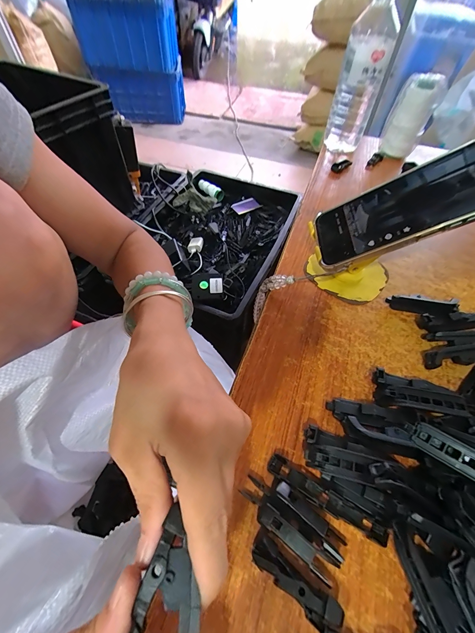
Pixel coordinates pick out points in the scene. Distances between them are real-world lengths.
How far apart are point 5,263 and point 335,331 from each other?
27.4 cm

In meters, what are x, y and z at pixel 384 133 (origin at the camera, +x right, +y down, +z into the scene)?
(0.275, -0.345, 0.518)

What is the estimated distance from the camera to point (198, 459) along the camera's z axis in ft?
0.377

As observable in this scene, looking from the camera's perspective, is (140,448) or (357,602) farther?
(357,602)

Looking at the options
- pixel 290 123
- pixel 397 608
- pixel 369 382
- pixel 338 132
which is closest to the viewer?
pixel 397 608

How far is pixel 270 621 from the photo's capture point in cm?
16.5

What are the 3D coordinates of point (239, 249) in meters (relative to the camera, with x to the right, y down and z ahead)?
(0.007, -0.209, 0.862)

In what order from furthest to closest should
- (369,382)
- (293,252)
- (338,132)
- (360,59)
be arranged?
(338,132) > (360,59) > (293,252) > (369,382)

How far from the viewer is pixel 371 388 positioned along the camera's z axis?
253 mm

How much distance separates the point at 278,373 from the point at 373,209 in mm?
187

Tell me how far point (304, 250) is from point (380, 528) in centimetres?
28.7

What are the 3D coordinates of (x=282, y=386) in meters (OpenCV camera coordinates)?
(0.041, 0.064, 0.251)

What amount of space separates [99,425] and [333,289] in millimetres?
304

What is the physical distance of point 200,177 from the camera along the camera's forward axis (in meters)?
1.056

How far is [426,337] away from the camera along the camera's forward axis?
0.285 meters

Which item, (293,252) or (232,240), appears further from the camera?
(232,240)

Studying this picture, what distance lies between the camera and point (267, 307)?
0.305m

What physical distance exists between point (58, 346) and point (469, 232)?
20.99 inches

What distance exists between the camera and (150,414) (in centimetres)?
12.7

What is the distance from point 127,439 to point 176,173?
105.3 centimetres

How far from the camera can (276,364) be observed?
0.264m

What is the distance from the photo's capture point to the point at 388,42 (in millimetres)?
424
